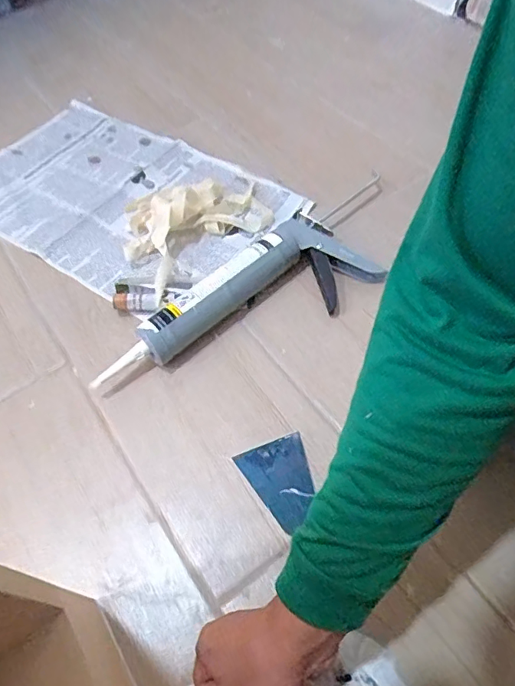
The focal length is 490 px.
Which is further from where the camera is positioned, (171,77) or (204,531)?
(171,77)

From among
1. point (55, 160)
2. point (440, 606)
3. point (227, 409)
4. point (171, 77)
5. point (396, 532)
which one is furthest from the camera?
point (171, 77)

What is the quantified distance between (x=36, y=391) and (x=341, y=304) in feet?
1.287

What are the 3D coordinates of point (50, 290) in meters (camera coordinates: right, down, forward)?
(-0.282, -0.072, 0.674)

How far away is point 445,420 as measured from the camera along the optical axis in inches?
12.05

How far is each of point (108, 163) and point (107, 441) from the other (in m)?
0.505

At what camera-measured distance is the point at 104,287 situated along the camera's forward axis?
67.5 cm

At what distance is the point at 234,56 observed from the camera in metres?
1.052

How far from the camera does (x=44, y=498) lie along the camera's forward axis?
509mm

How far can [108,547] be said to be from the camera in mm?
482

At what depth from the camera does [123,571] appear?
470 millimetres

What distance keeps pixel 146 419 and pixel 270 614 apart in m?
0.272

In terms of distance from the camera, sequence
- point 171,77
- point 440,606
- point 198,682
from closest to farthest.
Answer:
point 198,682
point 440,606
point 171,77

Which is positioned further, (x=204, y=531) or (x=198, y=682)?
(x=204, y=531)

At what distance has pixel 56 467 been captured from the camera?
537 millimetres

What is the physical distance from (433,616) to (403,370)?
266 millimetres

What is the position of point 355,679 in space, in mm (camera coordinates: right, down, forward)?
(81, 280, 410)

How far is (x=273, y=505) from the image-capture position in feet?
1.632

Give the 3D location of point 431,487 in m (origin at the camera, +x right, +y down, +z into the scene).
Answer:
(0.111, 0.092, 0.315)

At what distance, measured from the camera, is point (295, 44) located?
1.063 metres

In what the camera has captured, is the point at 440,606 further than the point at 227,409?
No

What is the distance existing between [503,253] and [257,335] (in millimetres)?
371

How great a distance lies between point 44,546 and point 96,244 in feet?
1.353
